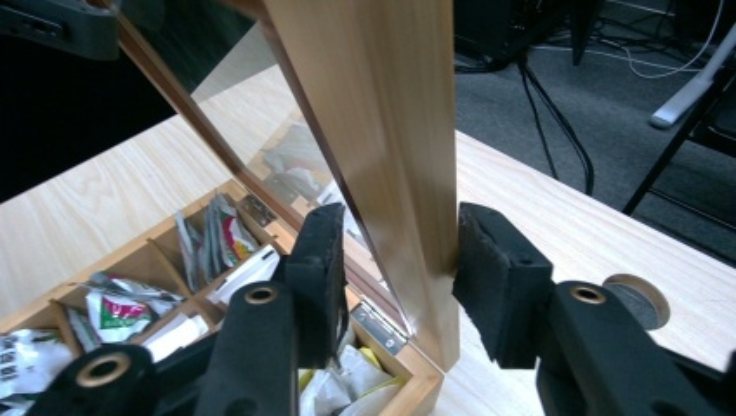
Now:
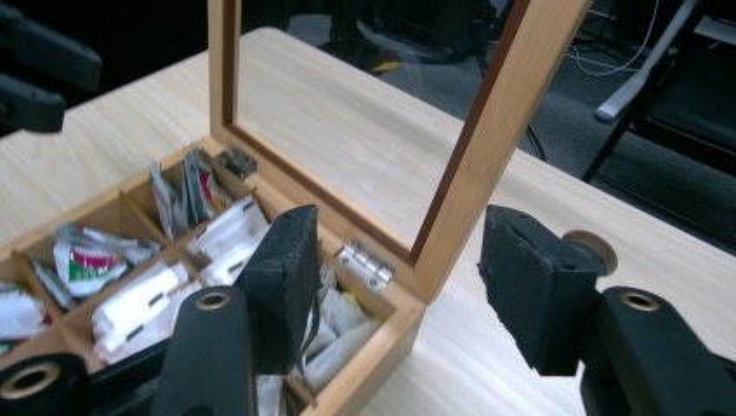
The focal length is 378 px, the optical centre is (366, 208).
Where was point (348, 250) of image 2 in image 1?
[365, 307]
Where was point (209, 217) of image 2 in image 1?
[229, 267]
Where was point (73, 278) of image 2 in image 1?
[103, 326]
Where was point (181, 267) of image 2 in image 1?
[201, 319]
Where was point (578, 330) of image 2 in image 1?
on the gripper
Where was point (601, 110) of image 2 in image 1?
[657, 115]
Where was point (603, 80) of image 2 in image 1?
[659, 83]
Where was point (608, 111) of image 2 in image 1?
[665, 117]
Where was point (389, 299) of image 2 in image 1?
[407, 363]
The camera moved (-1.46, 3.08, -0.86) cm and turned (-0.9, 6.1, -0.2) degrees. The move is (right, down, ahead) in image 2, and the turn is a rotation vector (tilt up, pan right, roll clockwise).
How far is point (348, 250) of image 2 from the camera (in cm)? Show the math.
Match in image 1: (365, 307)
Lens distortion: small
Without the rotation = (365, 307) rotated by (0.9, -6.1, 0.2) degrees = (324, 301)
Disparity in y = 301 − 250 = 51 px
Pixels from centre = 301 − 208 = 93 px
Depth = (focal length × move down − pixels from centre × move ahead) ÷ disparity = (378 × 3.08 − 93 × (-0.86)) ÷ 51 = (1164.24 − (-79.98)) ÷ 51 = 1244.22 ÷ 51 = 24.4 cm
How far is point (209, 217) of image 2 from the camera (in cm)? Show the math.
Match in image 1: (229, 267)
Lens distortion: small
Without the rotation = (229, 267) rotated by (0.9, -6.1, 0.2) degrees = (182, 263)
Disparity in y = 263 − 217 = 46 px
Pixels from centre = 263 − 208 = 55 px
Depth = (focal length × move down − pixels from centre × move ahead) ÷ disparity = (378 × 3.08 − 55 × (-0.86)) ÷ 46 = (1164.24 − (-47.3)) ÷ 46 = 1211.54 ÷ 46 = 26.3 cm
